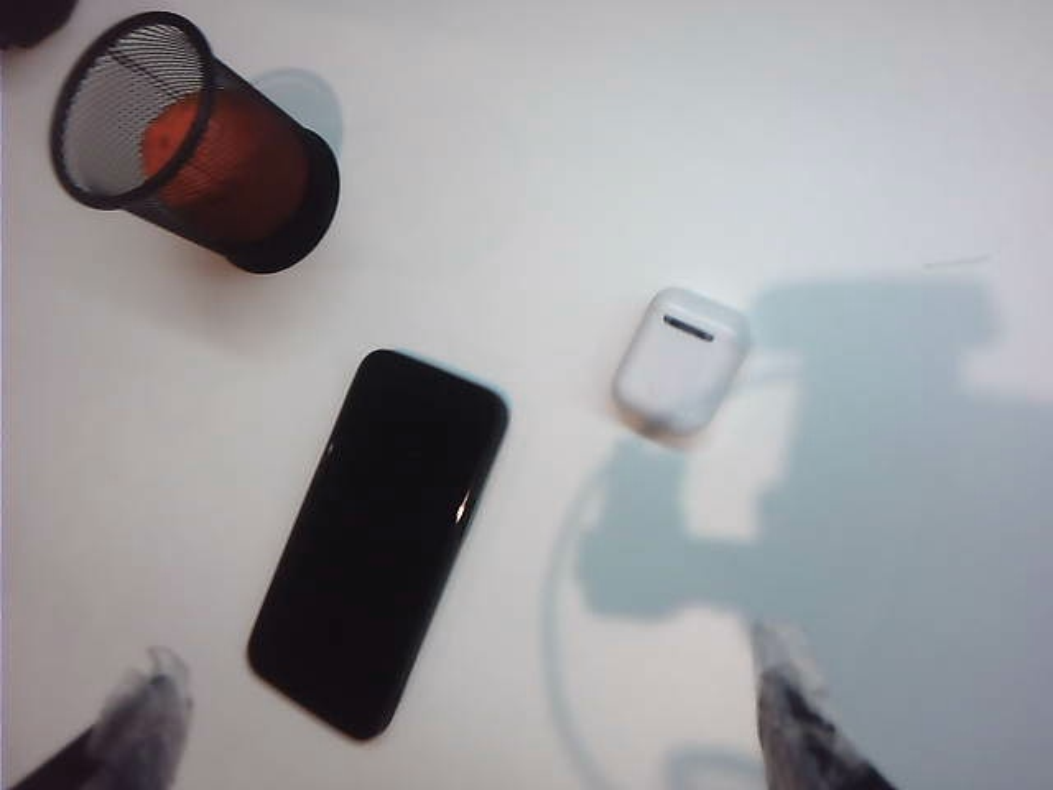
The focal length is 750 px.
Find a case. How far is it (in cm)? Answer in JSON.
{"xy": [678, 361], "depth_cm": 30.0}
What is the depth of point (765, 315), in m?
0.311
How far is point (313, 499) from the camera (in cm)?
35.9
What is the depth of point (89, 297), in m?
0.449
